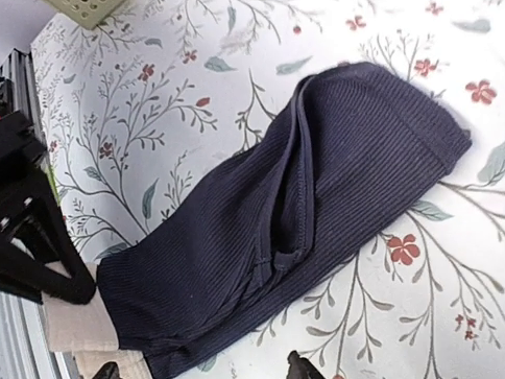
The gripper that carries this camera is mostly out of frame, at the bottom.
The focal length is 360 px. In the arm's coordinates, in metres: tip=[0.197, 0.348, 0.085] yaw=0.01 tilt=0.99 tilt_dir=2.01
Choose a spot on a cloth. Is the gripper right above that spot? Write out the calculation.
Cloth: pixel (358, 144)
Where the gripper would land: (294, 360)
Offset right in the image ≈ 0.049 m
Offset up in the image ≈ 0.095 m
Image right, in the arm's axes = (cos(yaw), sin(yaw)) = (cos(0.01), sin(0.01)) = (1.000, 0.010)
Image up, in the arm's axes = (-sin(yaw), cos(yaw)) = (-0.010, 1.000)
Move = offset right × image right + offset up × image up = 0.049 × (1.000, 0.010) + 0.095 × (-0.010, 1.000) = (0.048, 0.095) m
New position = tip + move = (0.197, 0.348) + (0.048, 0.095) = (0.245, 0.443) m
Length of the move = √(0.048² + 0.095²) = 0.106 m
Lined up (within 0.02 m)? 0.106 ≥ 0.02, so no
